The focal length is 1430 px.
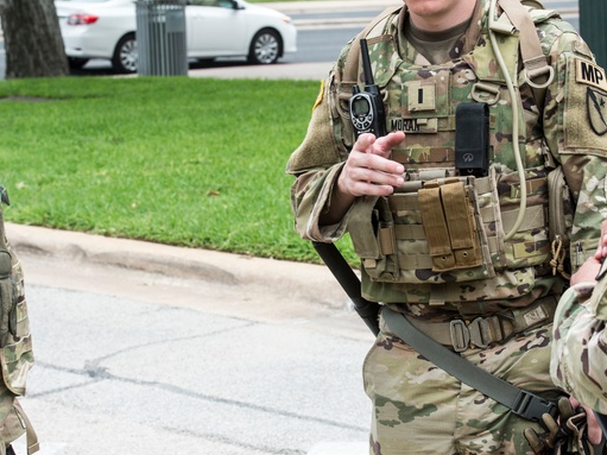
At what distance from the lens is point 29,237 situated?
9.54 metres

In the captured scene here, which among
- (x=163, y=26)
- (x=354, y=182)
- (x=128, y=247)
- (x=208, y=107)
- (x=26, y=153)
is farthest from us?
(x=163, y=26)

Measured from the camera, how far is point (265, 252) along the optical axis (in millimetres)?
8664

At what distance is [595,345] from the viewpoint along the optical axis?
102 inches

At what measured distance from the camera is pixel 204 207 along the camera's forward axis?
9.88 m

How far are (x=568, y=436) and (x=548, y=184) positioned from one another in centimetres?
63

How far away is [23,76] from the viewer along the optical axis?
60.6 feet

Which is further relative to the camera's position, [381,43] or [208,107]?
[208,107]

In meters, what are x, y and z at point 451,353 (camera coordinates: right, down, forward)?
(0.37, 0.31, 3.58)

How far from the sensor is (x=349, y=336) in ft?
24.5

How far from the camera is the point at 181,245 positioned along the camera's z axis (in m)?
9.08

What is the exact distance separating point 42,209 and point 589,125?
702 cm

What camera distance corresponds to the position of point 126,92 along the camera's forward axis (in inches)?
657

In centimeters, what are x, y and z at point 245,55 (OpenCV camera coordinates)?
(-93, -275, 2281)

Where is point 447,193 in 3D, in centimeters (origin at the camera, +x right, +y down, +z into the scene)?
(35, -8, 349)

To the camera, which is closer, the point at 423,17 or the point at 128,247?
the point at 423,17

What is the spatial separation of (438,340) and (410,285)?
155 mm

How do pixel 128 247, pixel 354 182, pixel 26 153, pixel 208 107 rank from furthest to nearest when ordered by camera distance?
pixel 208 107, pixel 26 153, pixel 128 247, pixel 354 182

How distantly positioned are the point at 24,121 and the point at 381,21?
11028 mm

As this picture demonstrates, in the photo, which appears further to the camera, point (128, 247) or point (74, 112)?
point (74, 112)

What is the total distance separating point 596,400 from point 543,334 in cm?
97

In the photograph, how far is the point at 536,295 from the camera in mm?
3628

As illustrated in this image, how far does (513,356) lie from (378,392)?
363 mm
